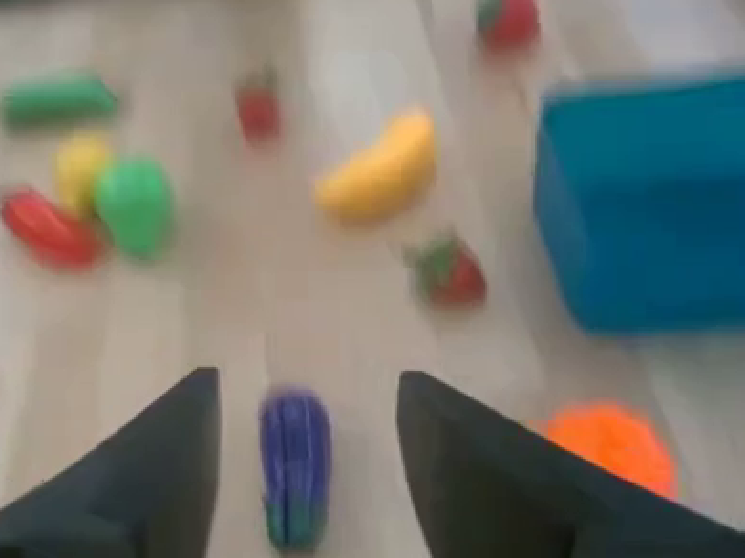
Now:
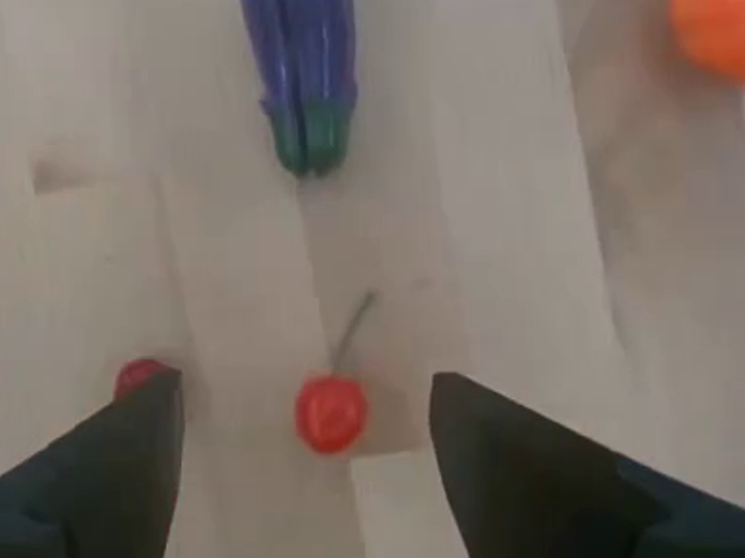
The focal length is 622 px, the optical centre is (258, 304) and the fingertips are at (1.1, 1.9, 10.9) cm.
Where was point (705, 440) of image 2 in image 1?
out of view
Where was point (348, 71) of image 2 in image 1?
[325, 485]
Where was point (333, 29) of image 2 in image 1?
[316, 458]
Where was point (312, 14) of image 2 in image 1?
[303, 447]
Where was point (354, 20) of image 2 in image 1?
[331, 452]
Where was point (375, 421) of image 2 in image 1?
out of view
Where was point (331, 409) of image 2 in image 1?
out of view
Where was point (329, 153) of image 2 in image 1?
[305, 537]
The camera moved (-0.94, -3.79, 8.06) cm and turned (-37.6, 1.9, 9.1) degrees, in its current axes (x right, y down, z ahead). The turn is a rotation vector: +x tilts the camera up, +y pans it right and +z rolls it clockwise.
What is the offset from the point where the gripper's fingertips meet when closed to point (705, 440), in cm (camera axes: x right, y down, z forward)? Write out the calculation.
Same point in image 1: out of view, so can't triangulate
Depth by eye: about 19.5 cm
Right of the camera: about 14.3 cm
Down from the camera: about 4.3 cm
Offset = (right, down, depth) - fingertips = (14.3, 4.3, 19.5) - (1.1, 1.9, 10.9) = (13.2, 2.4, 8.6) cm
Between the fingers? no
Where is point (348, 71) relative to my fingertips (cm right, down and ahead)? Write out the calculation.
Same point in image 1: (325, 485)
Lens distortion: small
With the camera's turn undone = (325, 485) rotated by (37.6, -1.9, -9.1) degrees = (300, 50)
Shift in x = 300 - 348 = -48 px
Pixels from centre = 300 - 258 = 42 px
Depth = (focal length * move right - pixels from centre * move ahead) / shift = (622 * (-0.94) - 42 * 8.06) / (-48) = (-584.68 - 338.52) / (-48) = -923.2 / (-48) = 19.2 cm
Right of the camera = (x - centre x) * depth / focal length = (348 - 258) * 19.2 / 622 = 2.8 cm
Down from the camera = (y - centre y) * depth / focal length = (71 - 304) * 19.2 / 622 = -7.2 cm
Offset = (right, down, depth) - fingertips = (2.8, -7.2, 19.2) - (1.1, 1.9, 10.9) = (1.7, -9.1, 8.3) cm
Between the fingers? no
